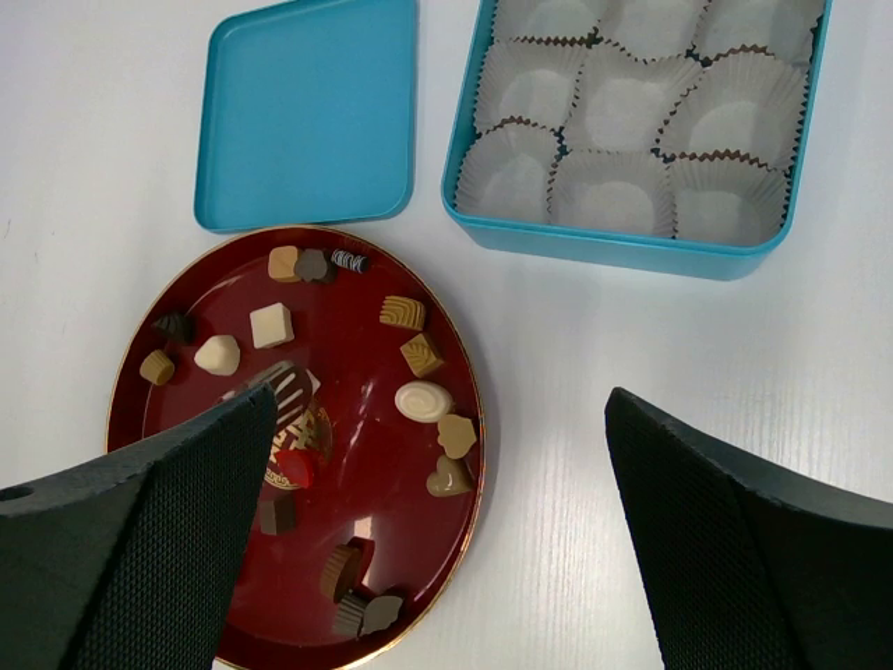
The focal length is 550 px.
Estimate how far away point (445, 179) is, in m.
0.33
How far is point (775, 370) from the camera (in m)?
0.30
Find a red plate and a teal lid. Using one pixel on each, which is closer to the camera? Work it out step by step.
Red plate: pixel (377, 457), depth: about 36.9 cm
Teal lid: pixel (309, 117), depth: about 42.5 cm
Depths: 36.9 < 42.5
Answer: red plate
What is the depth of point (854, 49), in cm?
31.0
